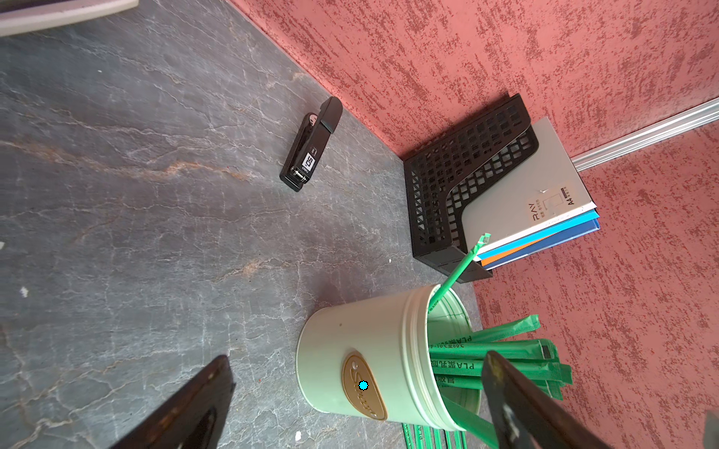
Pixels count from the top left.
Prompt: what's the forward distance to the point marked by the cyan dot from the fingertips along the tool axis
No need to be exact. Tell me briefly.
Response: Approximately 69 mm.

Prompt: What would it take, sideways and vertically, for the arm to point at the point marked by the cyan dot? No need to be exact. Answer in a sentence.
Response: 6 mm to the right and 121 mm down should do it.

